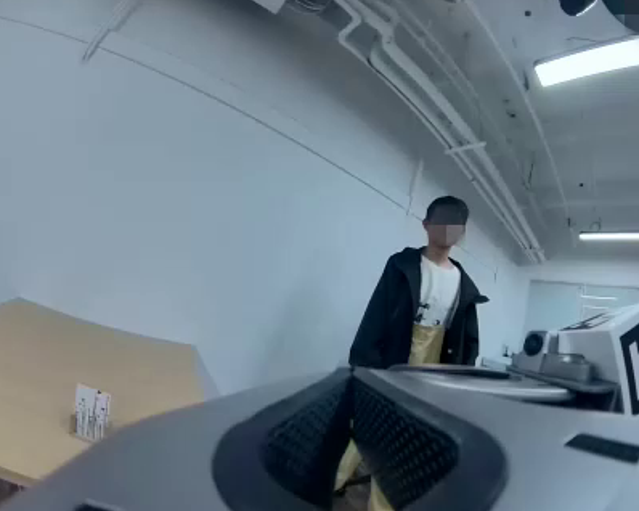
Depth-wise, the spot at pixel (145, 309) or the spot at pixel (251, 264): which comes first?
The spot at pixel (145, 309) is the nearer one.
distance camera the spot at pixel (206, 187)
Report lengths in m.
About 1.28 m from the camera.
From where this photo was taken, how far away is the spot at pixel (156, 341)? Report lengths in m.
1.13 m.
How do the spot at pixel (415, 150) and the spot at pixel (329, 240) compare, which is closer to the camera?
The nearer one is the spot at pixel (329, 240).
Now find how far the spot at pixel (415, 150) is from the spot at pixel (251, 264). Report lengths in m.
I get 1.91 m.
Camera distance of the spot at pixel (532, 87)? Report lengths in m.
Somewhere near 1.71 m.
